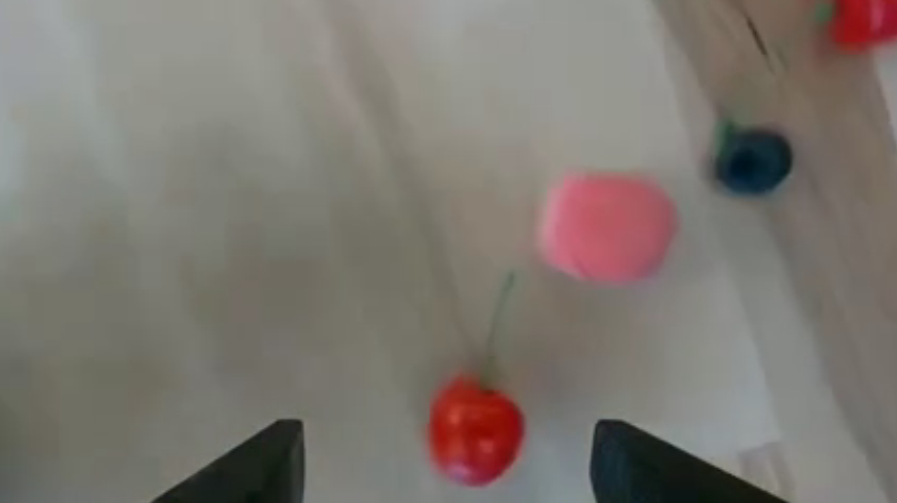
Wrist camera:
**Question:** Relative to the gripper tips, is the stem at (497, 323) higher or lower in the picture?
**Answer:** higher

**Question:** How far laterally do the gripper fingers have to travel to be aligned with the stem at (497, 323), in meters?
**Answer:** 0.014 right

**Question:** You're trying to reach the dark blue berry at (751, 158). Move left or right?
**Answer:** right

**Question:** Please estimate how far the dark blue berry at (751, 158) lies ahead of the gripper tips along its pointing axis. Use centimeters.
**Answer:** 6.1

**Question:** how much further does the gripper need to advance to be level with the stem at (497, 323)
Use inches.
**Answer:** 2.5

